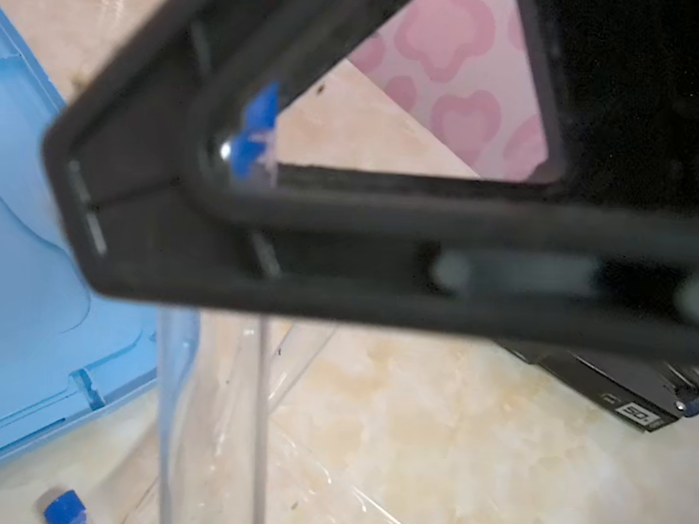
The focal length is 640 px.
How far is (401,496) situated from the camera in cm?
34.0

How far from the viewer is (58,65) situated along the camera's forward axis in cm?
41.4

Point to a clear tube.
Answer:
(209, 468)

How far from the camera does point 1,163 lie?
1.102 ft

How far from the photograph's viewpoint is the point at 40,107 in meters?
0.377

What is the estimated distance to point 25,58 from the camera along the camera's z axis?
39.0 cm

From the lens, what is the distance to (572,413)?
0.437 m

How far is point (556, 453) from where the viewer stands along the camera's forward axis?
0.410m

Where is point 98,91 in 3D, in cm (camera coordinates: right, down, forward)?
(-2.2, -1.4, 5.2)

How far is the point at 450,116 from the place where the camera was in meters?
0.616
